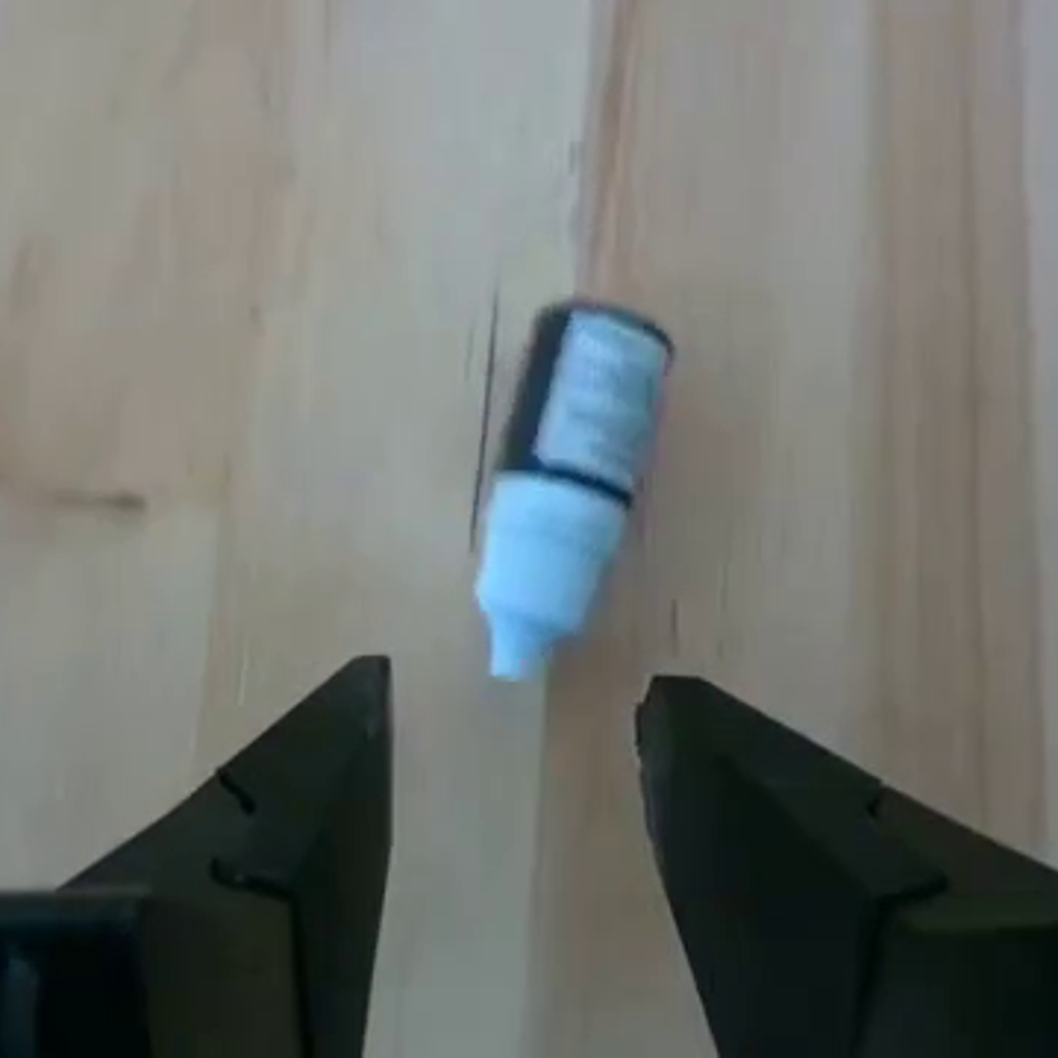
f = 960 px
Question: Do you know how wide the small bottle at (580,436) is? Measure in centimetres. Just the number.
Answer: 1.7

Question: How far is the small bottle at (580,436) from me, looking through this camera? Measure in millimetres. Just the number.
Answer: 119

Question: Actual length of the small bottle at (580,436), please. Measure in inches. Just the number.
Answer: 2.0

